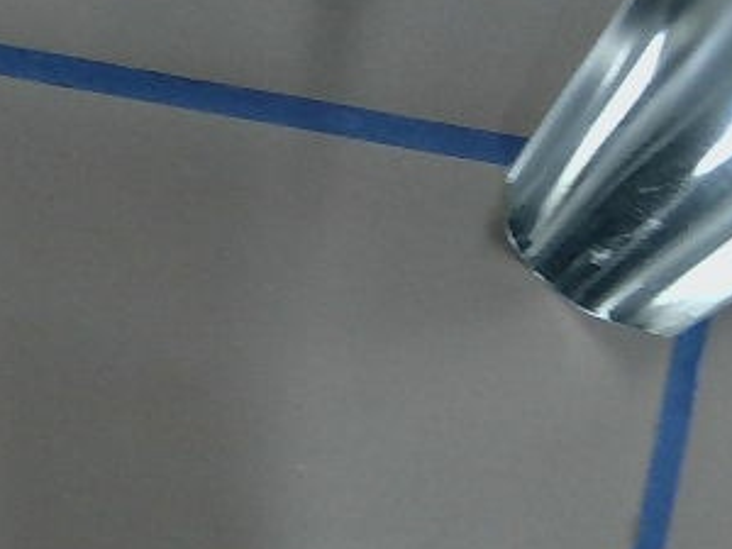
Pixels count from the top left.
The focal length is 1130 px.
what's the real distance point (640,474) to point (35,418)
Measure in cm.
19.3 cm

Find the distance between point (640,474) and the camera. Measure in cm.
36.8 cm

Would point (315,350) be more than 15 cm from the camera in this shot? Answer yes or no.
Yes

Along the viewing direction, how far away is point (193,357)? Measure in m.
0.362 m

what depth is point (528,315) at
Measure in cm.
36.3 cm

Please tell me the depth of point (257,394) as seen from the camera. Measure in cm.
36.3 cm

